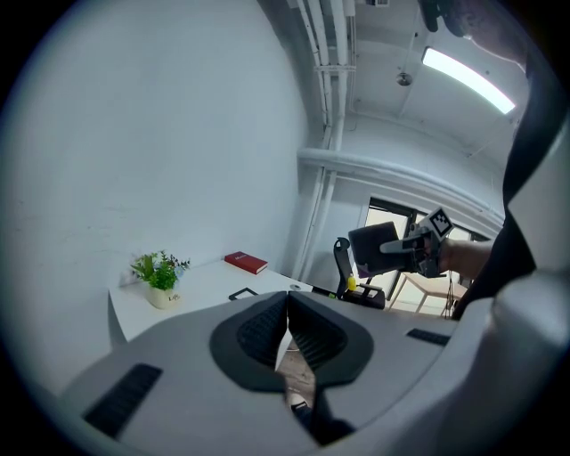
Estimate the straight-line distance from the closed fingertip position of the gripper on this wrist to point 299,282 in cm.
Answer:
74.7

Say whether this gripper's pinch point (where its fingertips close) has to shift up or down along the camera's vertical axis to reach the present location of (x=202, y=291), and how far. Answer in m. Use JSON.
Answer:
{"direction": "down", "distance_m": 0.215}

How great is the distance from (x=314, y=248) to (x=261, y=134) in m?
1.56

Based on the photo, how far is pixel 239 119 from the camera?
0.64 metres

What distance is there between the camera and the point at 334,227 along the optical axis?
6.609 feet

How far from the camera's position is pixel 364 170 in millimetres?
1573

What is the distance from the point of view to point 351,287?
4.922 ft

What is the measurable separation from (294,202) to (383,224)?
1.74 meters

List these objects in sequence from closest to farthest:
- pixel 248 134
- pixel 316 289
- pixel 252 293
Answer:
pixel 252 293, pixel 248 134, pixel 316 289

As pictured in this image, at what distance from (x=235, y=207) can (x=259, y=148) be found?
48.8 cm

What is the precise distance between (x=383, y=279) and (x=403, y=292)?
1.934ft

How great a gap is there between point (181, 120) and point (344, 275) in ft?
6.13

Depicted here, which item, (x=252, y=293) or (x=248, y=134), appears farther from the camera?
(x=248, y=134)

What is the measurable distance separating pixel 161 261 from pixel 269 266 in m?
1.38

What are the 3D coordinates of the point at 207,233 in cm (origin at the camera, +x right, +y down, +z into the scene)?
(-43.0, 3.5, 68.2)

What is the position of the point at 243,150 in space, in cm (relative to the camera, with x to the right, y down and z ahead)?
(-26.5, -49.6, 77.2)

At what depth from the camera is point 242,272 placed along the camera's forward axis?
29.69 inches

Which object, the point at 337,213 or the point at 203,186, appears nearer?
the point at 203,186

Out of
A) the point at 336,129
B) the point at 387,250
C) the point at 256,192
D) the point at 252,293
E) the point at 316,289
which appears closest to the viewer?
the point at 387,250

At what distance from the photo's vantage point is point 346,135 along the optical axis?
1.73 metres

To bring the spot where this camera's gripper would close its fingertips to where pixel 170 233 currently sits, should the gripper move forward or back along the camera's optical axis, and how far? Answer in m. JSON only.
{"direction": "forward", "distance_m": 0.374}

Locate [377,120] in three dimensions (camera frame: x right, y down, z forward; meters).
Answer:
(1.477, -1.718, 1.566)

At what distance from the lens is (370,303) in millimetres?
1198

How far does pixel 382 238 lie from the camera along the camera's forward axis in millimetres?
283

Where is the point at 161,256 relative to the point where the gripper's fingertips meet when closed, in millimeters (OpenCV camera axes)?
(-440, 50, 259)

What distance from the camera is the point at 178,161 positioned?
1.422 feet

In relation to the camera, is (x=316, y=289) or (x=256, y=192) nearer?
(x=256, y=192)
